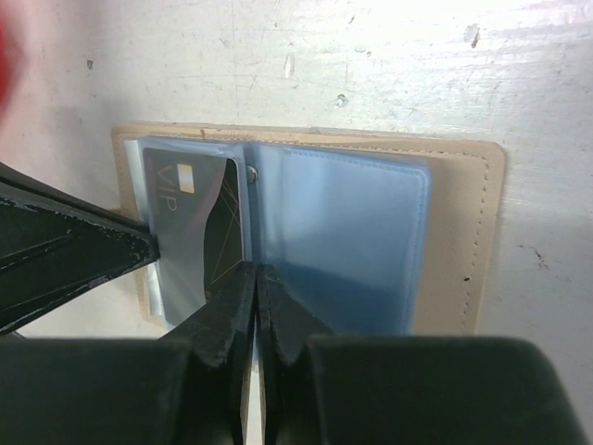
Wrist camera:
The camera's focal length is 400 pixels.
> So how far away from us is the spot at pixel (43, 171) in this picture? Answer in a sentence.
The spot at pixel (43, 171) appears at a camera distance of 23.6 centimetres.
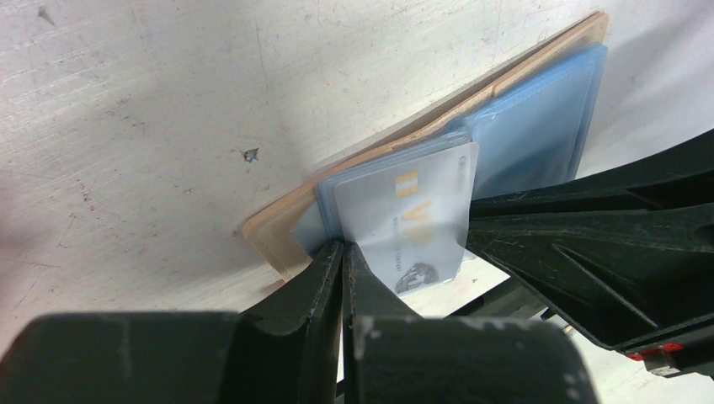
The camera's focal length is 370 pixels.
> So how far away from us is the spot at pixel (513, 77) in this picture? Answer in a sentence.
The spot at pixel (513, 77) appears at a camera distance of 13.6 centimetres.
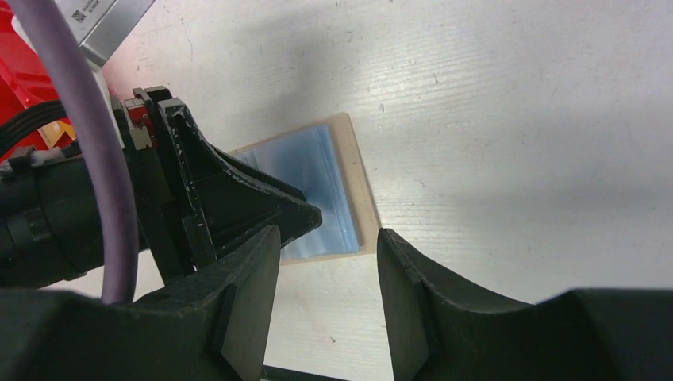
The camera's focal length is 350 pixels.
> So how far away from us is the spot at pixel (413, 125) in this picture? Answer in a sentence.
The spot at pixel (413, 125) appears at a camera distance of 23.3 centimetres.
